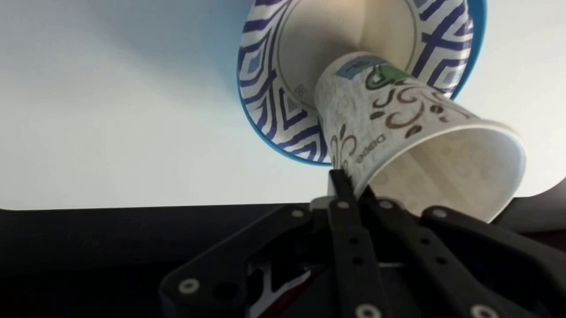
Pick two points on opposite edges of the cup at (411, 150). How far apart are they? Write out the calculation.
Real span ≈ 13.2 cm
Endpoints: (314, 98), (508, 202)
Apparent span = √((508 − 314)² + (202 − 98)²) = 220 px
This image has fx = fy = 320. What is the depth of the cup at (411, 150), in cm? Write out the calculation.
Depth = focal length × real span / apparent span = 320 × 13.2 / 220 = 19.2 cm
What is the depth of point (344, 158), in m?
0.166
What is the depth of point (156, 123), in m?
0.287
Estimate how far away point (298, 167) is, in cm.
36.0
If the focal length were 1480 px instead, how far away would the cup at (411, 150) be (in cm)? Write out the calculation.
Depth = focal length × real span / apparent span = 1480 × 13.2 / 220 = 88.8 cm
